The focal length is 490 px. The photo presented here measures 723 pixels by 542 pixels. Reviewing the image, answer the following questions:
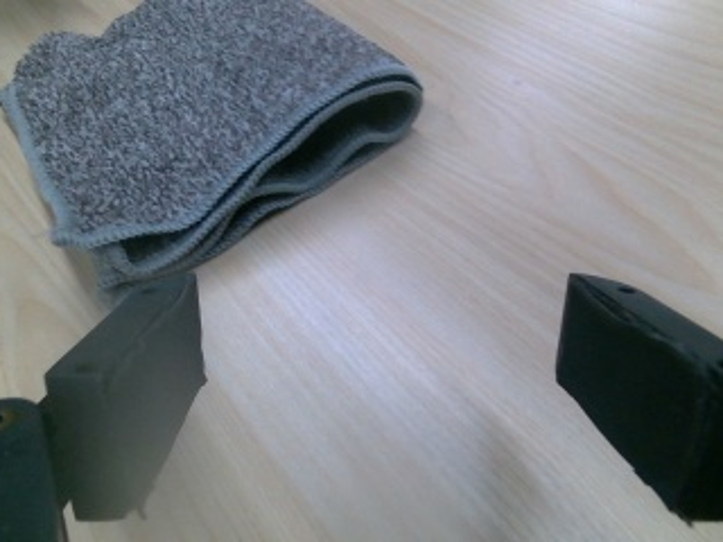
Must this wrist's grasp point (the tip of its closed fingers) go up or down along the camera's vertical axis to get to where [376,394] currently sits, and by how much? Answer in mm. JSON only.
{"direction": "down", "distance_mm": 26}

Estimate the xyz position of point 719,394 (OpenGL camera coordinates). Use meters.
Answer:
(0.045, -0.016, -0.064)

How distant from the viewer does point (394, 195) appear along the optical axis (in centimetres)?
18.0

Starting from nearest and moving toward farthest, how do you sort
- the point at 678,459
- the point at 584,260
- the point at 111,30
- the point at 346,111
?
the point at 678,459
the point at 584,260
the point at 346,111
the point at 111,30

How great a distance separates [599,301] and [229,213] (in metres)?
0.11

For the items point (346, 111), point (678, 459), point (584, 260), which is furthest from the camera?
point (346, 111)

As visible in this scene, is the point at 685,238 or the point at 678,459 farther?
the point at 685,238

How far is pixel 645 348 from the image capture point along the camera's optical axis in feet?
0.24

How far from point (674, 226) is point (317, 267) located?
11.9 cm

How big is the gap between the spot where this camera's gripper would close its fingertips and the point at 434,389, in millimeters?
39

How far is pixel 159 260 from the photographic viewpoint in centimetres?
15.1

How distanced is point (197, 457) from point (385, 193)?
10.8 cm

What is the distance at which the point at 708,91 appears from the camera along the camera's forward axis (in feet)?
0.67

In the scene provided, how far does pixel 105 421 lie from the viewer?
61 mm

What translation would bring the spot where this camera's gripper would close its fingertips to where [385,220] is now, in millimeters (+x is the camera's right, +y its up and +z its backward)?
(5, 26, -61)

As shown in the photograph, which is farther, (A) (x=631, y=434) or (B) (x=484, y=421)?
(B) (x=484, y=421)

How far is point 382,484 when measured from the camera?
12.4 cm

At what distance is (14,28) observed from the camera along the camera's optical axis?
0.27m

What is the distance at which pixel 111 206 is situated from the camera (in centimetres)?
15.7

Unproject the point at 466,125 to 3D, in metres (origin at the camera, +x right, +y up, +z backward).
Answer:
(0.042, 0.059, -0.201)

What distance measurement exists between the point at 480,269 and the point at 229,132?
0.320 feet

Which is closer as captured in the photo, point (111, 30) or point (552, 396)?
point (552, 396)

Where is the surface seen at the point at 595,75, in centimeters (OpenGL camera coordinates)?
(10.0, 8.4, -21.4)

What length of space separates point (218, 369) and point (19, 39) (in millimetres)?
247

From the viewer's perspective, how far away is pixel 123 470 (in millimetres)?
64

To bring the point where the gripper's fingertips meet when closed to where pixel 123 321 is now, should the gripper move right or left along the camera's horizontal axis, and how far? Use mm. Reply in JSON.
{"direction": "left", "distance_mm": 41}

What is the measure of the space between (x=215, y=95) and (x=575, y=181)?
0.452 ft
